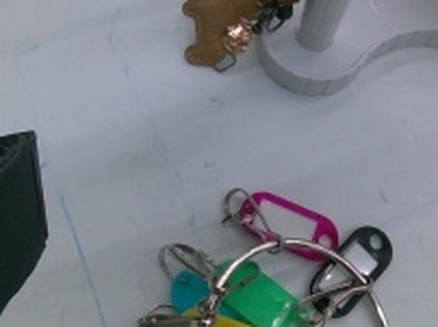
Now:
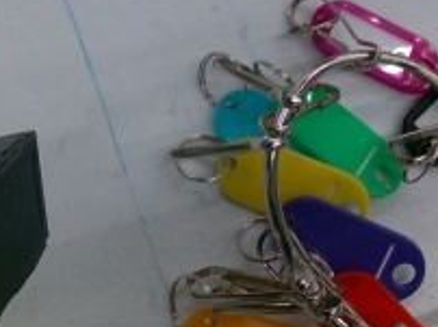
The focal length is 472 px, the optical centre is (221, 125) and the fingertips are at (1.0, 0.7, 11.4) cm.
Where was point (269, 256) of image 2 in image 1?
out of view
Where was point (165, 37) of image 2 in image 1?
[136, 228]
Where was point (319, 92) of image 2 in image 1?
[244, 268]
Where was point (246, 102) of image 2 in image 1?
[192, 280]
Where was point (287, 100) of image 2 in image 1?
[215, 289]
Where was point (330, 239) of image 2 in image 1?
out of view
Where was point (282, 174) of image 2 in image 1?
out of view
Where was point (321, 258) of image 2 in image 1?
out of view
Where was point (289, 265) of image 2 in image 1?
out of view
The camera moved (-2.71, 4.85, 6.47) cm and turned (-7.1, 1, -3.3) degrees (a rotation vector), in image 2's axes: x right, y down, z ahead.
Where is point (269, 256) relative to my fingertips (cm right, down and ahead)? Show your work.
Match in image 1: out of view, so can't triangulate
Depth by eye ≈ 13.8 cm
Right of the camera = (x − centre x) × depth / focal length = (269 − 221) × 13.8 / 472 = 1.4 cm
Down from the camera = (y − centre y) × depth / focal length = (256 − 125) × 13.8 / 472 = 3.8 cm
From the fingertips = (right, down, depth) − fingertips = (1.4, 3.8, 13.8) − (1.0, 0.7, 11.4) = (0.4, 3.1, 2.4) cm
If I closed now, would that point be between the fingertips? no
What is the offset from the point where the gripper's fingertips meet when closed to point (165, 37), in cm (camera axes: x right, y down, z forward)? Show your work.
Match in image 1: (136, 228)
Lens distortion: small
With the camera's turn undone = (136, 228) rotated by (7.1, -1, 3.3) degrees = (125, 163)
Parallax in y = 163 − 37 = 126 px
Pixels from centre = 163 − 125 = 38 px
Depth = (focal length × move down − pixels from centre × move ahead) / parallax = (472 × 4.85 − 38 × 6.47) / 126 = (2289.2 − 245.86) / 126 = 2043.34 / 126 = 16.2 cm
Right of the camera = (x − centre x) × depth / focal length = (165 − 221) × 16.2 / 472 = -1.9 cm
Down from the camera = (y − centre y) × depth / focal length = (37 − 125) × 16.2 / 472 = -3.0 cm
From the fingertips = (right, down, depth) − fingertips = (-1.9, -3.0, 16.2) − (1.0, 0.7, 11.4) = (-2.9, -3.7, 4.8) cm
If I closed now, would that point be between the fingertips? no
